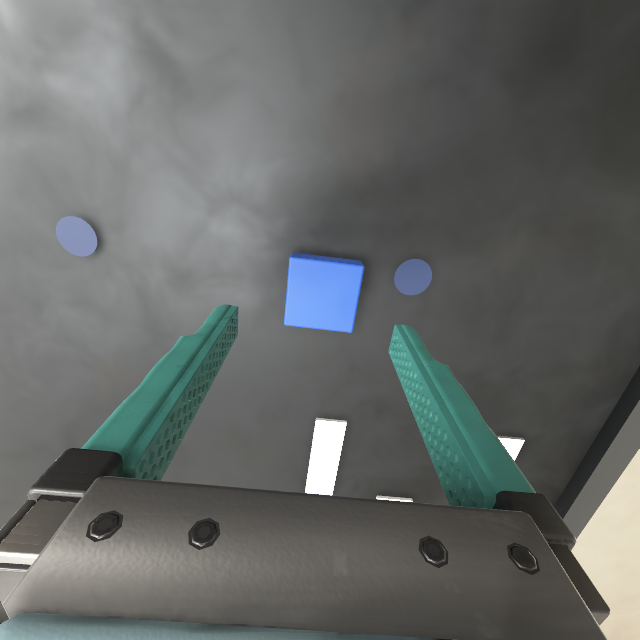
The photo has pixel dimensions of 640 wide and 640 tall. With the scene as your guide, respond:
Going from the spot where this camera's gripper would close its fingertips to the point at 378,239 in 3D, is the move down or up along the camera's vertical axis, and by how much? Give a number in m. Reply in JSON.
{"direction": "up", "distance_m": 0.067}

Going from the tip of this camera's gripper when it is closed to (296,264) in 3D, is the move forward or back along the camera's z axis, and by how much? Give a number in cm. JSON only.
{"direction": "forward", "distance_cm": 6.7}

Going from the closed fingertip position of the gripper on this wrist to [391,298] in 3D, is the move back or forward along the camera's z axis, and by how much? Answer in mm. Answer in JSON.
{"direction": "forward", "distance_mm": 96}

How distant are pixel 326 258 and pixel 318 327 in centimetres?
5.5

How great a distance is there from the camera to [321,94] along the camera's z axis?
208 mm

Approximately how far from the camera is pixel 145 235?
9.61 inches

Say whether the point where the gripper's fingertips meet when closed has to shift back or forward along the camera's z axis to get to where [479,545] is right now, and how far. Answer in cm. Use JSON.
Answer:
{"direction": "back", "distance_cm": 11.4}

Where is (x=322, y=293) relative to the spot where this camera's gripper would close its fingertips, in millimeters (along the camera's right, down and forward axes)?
(4, -25, 75)

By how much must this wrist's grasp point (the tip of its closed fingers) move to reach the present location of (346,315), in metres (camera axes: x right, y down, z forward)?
(0.023, -0.009, 0.083)

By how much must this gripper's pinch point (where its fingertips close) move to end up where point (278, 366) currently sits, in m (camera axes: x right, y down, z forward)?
(-0.036, 0.037, 0.123)

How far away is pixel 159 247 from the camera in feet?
0.813

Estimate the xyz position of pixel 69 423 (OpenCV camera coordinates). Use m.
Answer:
(-0.249, 0.103, 0.317)

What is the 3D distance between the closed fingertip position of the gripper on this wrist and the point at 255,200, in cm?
12.2

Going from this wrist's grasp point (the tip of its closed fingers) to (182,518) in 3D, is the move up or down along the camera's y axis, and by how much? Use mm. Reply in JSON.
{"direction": "down", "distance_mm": 27}

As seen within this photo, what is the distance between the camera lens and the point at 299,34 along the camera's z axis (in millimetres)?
196

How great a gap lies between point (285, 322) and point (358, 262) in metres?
0.074

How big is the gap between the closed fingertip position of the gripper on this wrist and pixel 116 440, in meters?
0.106

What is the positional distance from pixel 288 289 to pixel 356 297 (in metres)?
0.052

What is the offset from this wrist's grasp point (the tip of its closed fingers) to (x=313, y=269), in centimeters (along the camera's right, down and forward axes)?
(-0.3, -4.2, 6.8)

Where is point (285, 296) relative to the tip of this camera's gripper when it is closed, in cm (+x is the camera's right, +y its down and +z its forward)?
(-2.6, -2.4, 9.6)
